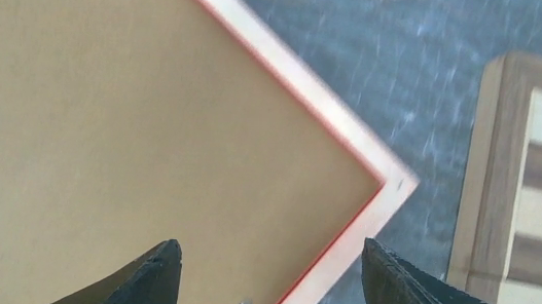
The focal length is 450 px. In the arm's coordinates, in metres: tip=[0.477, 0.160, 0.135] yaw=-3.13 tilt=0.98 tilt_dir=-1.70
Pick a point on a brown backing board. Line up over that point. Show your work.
Brown backing board: at (71, 129)
Going straight down, the gripper lands at: (233, 241)
Error right in the image ≈ -0.091 m
Error up in the image ≈ 0.062 m
Image right, in the arm's axes = (cos(yaw), sin(yaw)) = (cos(-3.13), sin(-3.13)) = (-1.000, -0.012)
Image up, in the arm's axes = (-sin(yaw), cos(yaw)) = (0.012, -1.000)
Move = error right × image right + error up × image up = -0.091 × (-1.000, -0.012) + 0.062 × (0.012, -1.000) = (0.092, -0.061) m
Goal = tip + move = (0.477, 0.160) + (0.092, -0.061) = (0.569, 0.099) m
Length of the move = √(0.092² + (-0.061)²) = 0.110 m
Lined up to begin with (within 0.02 m)? 0.110 ≥ 0.02, so no
